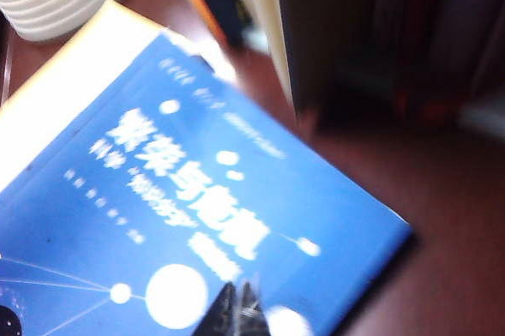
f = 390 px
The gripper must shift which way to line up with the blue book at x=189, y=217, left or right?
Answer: The answer is left.
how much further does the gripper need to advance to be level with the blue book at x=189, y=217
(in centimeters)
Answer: About 10.0 cm along the axis.
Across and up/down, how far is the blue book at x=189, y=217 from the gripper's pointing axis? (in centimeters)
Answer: It's 3.8 cm left and 7.0 cm down in the gripper's frame.
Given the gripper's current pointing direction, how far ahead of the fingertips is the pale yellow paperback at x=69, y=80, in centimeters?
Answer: About 25.3 cm, forward only.
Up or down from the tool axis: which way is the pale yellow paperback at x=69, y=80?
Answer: Move down.
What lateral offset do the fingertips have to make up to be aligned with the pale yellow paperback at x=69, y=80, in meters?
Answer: Should be 0.173 m left.
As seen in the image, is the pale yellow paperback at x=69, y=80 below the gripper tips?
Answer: No.
